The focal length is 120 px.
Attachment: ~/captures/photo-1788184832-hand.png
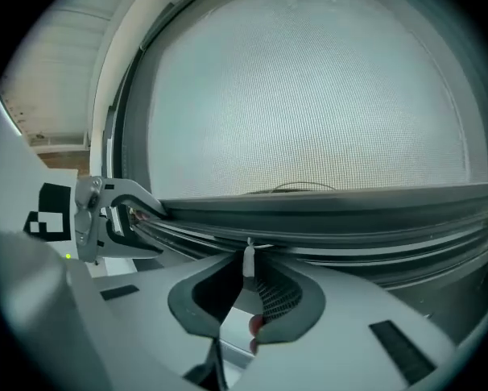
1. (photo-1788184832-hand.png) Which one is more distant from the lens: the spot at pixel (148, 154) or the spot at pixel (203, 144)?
The spot at pixel (148, 154).
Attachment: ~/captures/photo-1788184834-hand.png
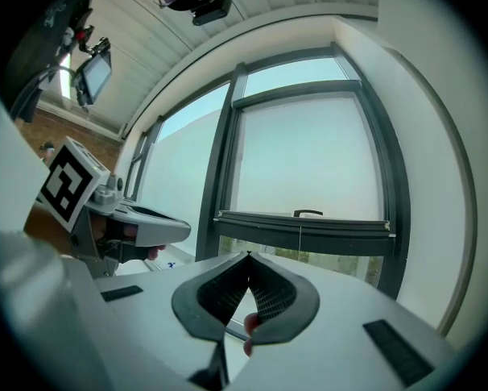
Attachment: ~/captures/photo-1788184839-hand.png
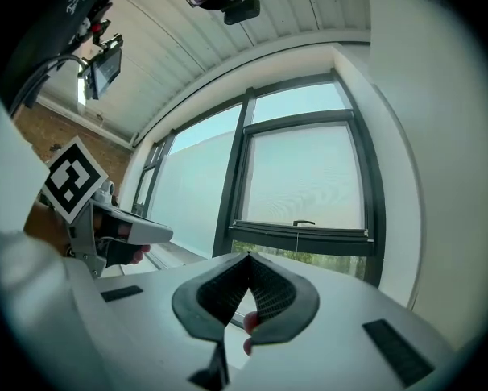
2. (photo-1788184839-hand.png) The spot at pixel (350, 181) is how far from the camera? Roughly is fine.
About 571 mm.
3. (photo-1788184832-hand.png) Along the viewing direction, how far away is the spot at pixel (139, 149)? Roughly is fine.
About 322 mm.
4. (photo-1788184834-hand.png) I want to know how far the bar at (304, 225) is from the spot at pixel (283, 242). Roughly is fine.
About 114 mm.
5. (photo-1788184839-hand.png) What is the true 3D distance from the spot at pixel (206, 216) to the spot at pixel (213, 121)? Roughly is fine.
About 1275 mm.
